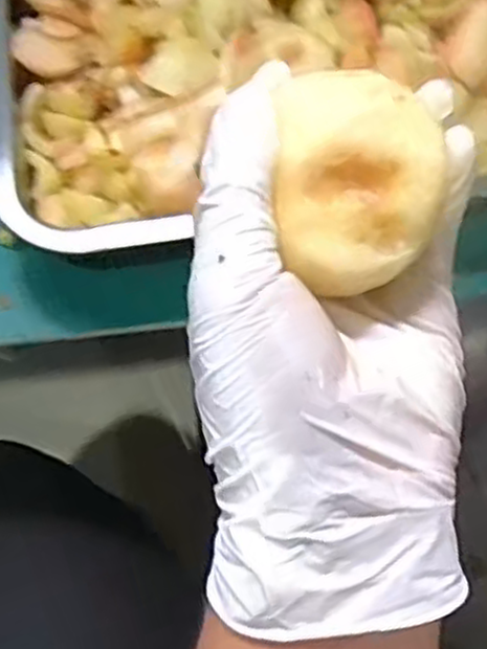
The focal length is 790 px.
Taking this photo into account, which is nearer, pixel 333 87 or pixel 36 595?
pixel 333 87

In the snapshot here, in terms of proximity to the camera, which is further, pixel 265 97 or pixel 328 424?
pixel 265 97

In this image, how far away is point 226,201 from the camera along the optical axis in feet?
0.698

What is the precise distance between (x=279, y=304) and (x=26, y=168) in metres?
0.229

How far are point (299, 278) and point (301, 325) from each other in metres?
0.018

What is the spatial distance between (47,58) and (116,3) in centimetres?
4.7

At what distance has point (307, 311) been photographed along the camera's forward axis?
0.217m

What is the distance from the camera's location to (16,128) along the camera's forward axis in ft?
1.300

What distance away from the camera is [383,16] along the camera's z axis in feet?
1.347

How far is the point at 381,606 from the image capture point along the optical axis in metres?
0.214

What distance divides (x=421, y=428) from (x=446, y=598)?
0.047 m

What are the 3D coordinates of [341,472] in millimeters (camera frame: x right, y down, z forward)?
(26, 38, 208)

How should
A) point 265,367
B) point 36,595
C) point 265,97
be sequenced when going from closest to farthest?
point 265,367 → point 265,97 → point 36,595

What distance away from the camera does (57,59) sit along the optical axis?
0.411m

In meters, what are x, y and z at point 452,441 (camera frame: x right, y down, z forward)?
(0.061, 0.034, 0.229)

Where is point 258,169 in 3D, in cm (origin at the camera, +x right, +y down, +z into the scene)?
(0.4, -4.3, 21.4)

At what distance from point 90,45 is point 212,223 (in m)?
0.255

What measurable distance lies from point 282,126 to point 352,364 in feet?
0.231

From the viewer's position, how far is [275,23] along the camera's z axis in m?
0.380

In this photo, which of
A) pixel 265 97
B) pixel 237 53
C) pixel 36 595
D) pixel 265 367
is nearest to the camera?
pixel 265 367

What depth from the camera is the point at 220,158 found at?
0.716ft

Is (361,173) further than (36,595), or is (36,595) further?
(36,595)

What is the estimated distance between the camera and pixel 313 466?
206mm
